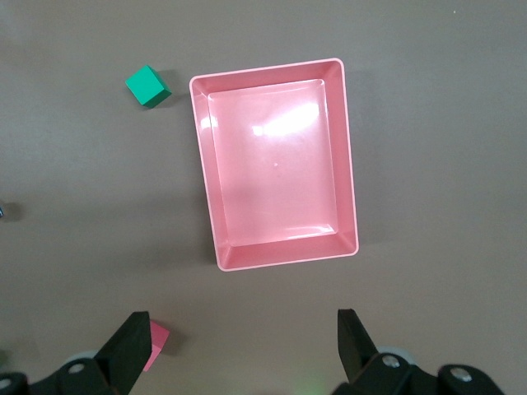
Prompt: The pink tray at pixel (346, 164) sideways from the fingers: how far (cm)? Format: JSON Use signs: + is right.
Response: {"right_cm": 15}

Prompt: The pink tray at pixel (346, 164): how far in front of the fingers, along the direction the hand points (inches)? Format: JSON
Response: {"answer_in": 15}

